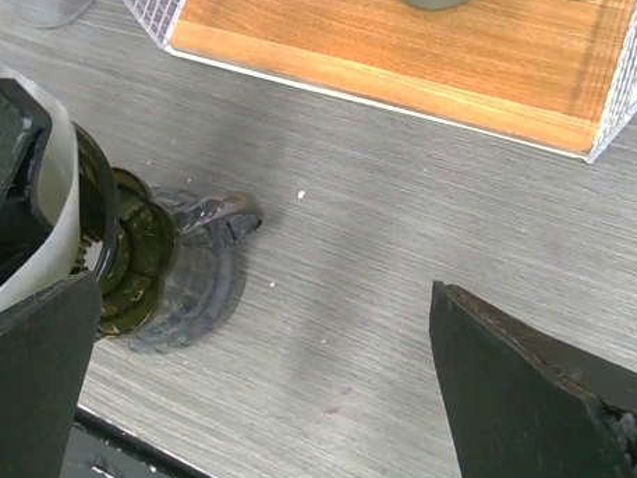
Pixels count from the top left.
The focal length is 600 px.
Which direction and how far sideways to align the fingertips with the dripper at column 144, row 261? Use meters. 0.059 m left or so.
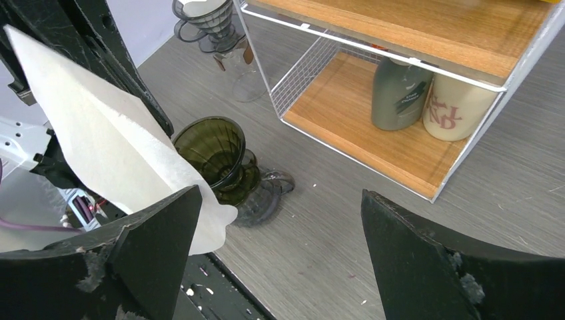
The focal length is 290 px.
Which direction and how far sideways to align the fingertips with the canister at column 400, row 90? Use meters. 0.158 m right or so.
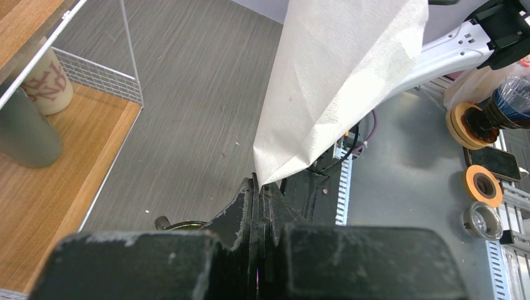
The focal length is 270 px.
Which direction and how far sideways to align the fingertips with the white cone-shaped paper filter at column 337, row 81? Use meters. 0.034 m right or so.
